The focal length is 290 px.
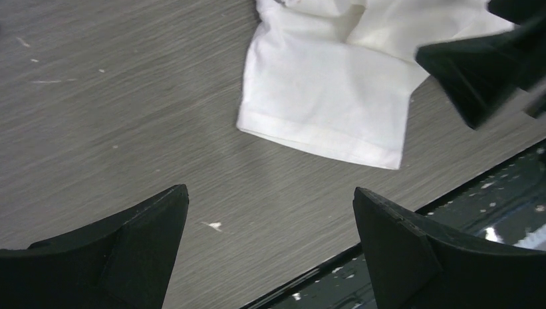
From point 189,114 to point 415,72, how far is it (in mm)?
260

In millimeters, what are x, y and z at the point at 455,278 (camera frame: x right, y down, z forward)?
(42, 29, 65)

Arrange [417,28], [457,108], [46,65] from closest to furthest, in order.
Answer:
1. [457,108]
2. [46,65]
3. [417,28]

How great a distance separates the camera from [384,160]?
33.7 centimetres

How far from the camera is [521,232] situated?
38.8cm

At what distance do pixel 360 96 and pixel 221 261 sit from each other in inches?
9.44

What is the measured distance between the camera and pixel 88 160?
27.7cm

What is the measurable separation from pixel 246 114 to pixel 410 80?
19.6 cm

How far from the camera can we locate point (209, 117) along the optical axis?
0.970ft

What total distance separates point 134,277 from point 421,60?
24.6 cm

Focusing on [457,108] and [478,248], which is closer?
[478,248]

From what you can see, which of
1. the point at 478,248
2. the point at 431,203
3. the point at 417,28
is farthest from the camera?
the point at 431,203

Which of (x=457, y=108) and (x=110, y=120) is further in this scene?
(x=110, y=120)

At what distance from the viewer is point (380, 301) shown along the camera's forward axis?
11.1cm

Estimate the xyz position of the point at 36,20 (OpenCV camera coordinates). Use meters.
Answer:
(-0.213, -0.121, 0.258)

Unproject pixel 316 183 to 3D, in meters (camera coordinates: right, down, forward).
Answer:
(0.049, 0.032, 0.325)

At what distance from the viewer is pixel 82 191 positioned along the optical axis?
0.278 meters

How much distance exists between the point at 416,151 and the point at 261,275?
237mm

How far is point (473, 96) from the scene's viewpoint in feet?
0.669

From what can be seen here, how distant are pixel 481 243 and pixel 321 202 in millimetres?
258

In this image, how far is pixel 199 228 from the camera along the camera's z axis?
0.999 ft

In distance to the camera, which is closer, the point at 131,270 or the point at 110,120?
the point at 131,270

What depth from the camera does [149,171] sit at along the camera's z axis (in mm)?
289
